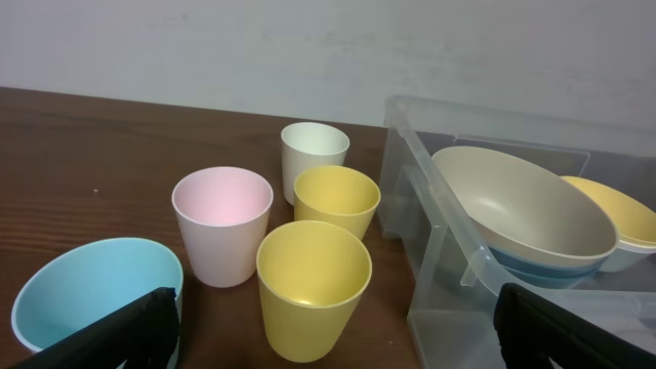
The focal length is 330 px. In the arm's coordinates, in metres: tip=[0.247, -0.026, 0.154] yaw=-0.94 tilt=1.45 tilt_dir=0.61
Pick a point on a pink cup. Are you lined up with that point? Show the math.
Pink cup: at (221, 198)
Where the gripper would land if lowered vertically: below the image
Offset right in the image ~ -0.077 m
Offset up in the image ~ 0.180 m
Image right, in the arm's axes = (cos(yaw), sin(yaw)) = (cos(-0.94), sin(-0.94)) = (0.590, -0.808)
Image up, in the arm's axes = (-sin(yaw), cos(yaw)) = (0.808, 0.590)
Move = offset right * image right + offset up * image up = -0.077 * (0.590, -0.808) + 0.180 * (0.808, 0.590) = (0.100, 0.168) m
Target = tip + move = (0.247, -0.026) + (0.100, 0.168) = (0.347, 0.142) m
Distance to move = sqrt(0.100**2 + 0.168**2) = 0.196 m
Lined up (within 0.02 m)? 0.196 >= 0.02, so no
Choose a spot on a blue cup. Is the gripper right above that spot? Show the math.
Blue cup: at (110, 271)
Where the gripper would land if lowered vertically: below the image
Offset right in the image ~ -0.122 m
Offset up in the image ~ 0.084 m
Image right, in the arm's axes = (cos(yaw), sin(yaw)) = (cos(-0.94), sin(-0.94)) = (0.590, -0.808)
Image up, in the arm's axes = (-sin(yaw), cos(yaw)) = (0.808, 0.590)
Move = offset right * image right + offset up * image up = -0.122 * (0.590, -0.808) + 0.084 * (0.808, 0.590) = (-0.004, 0.148) m
Target = tip + move = (0.247, -0.026) + (-0.004, 0.148) = (0.243, 0.122) m
Distance to move = sqrt((-0.004)**2 + 0.148**2) = 0.148 m
Lined up (within 0.02 m)? 0.148 >= 0.02, so no
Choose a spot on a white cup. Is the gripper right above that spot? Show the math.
White cup: at (315, 142)
Where the gripper would land if lowered vertically: below the image
Offset right in the image ~ 0.000 m
Offset up in the image ~ 0.300 m
Image right, in the arm's axes = (cos(yaw), sin(yaw)) = (cos(-0.94), sin(-0.94)) = (0.590, -0.808)
Image up, in the arm's axes = (-sin(yaw), cos(yaw)) = (0.808, 0.590)
Move = offset right * image right + offset up * image up = 0.000 * (0.590, -0.808) + 0.300 * (0.808, 0.590) = (0.242, 0.177) m
Target = tip + move = (0.247, -0.026) + (0.242, 0.177) = (0.489, 0.151) m
Distance to move = sqrt(0.242**2 + 0.177**2) = 0.300 m
Lined up (within 0.02 m)? 0.300 >= 0.02, so no
